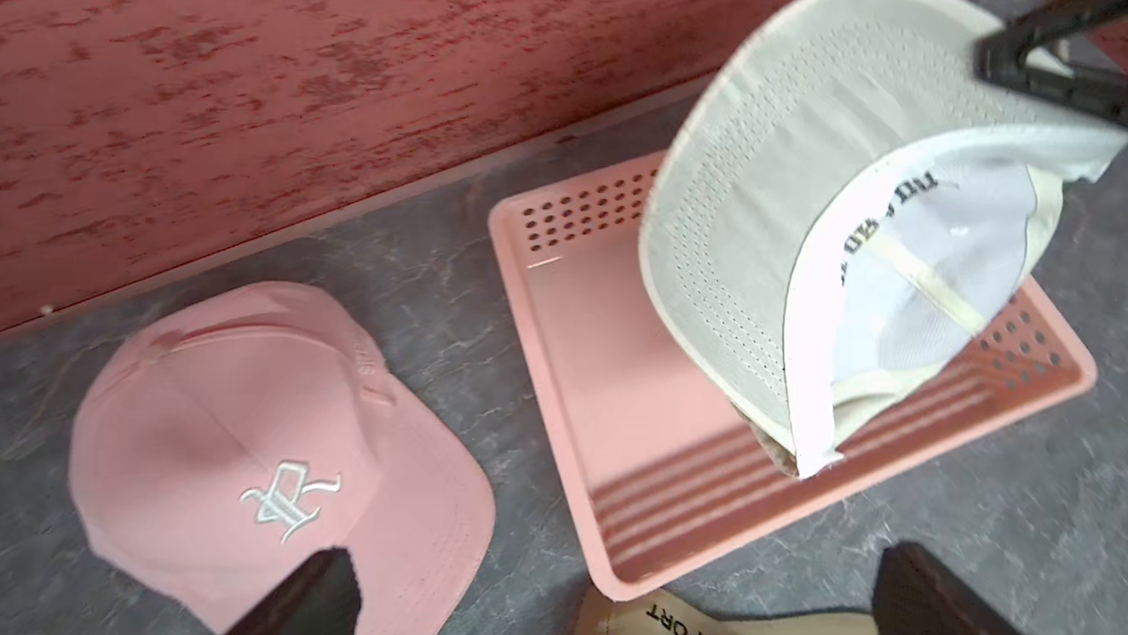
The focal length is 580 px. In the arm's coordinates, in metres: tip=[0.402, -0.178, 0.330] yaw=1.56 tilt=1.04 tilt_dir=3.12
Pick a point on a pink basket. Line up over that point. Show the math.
Pink basket: pixel (628, 580)
Spot straight below the gripper: (609, 620)
Error right in the picture ≈ 0.010 m
Error up in the picture ≈ 0.016 m
Picture right, in the arm's axes = (cos(yaw), sin(yaw)) = (cos(1.56), sin(1.56)) = (0.011, 1.000)
Picture up, in the arm's axes = (-sin(yaw), cos(yaw)) = (-1.000, 0.011)
Move = error right × picture right + error up × picture up = 0.010 × (0.011, 1.000) + 0.016 × (-1.000, 0.011) = (-0.016, 0.010) m
Goal = tip + move = (0.402, -0.178) + (-0.016, 0.010) = (0.386, -0.168) m
Distance to move = √((-0.016)² + 0.010²) = 0.019 m
Already lined up (within 0.02 m)? 0.019 < 0.02, so yes
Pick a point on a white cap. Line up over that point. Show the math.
White cap: pixel (821, 235)
Spot straight below the gripper: (609, 620)
Error right in the picture ≈ 0.094 m
Error up in the picture ≈ 0.133 m
Picture right, in the arm's axes = (cos(yaw), sin(yaw)) = (cos(1.56), sin(1.56)) = (0.011, 1.000)
Picture up, in the arm's axes = (-sin(yaw), cos(yaw)) = (-1.000, 0.011)
Move = error right × picture right + error up × picture up = 0.094 × (0.011, 1.000) + 0.133 × (-1.000, 0.011) = (-0.132, 0.095) m
Goal = tip + move = (0.402, -0.178) + (-0.132, 0.095) = (0.270, -0.083) m
Distance to move = √((-0.132)² + 0.095²) = 0.163 m
Already lined up (within 0.02 m)? 0.163 ≥ 0.02, so no
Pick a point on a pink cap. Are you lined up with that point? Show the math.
Pink cap: pixel (265, 431)
Spot straight below the gripper: (609, 620)
Error right in the picture ≈ -0.196 m
Error up in the picture ≈ 0.085 m
Picture right, in the arm's axes = (cos(yaw), sin(yaw)) = (cos(1.56), sin(1.56)) = (0.011, 1.000)
Picture up, in the arm's axes = (-sin(yaw), cos(yaw)) = (-1.000, 0.011)
Move = error right × picture right + error up × picture up = -0.196 × (0.011, 1.000) + 0.085 × (-1.000, 0.011) = (-0.087, -0.195) m
Goal = tip + move = (0.402, -0.178) + (-0.087, -0.195) = (0.315, -0.373) m
Distance to move = √((-0.087)² + (-0.195)²) = 0.214 m
Lined up (within 0.02 m)? 0.214 ≥ 0.02, so no
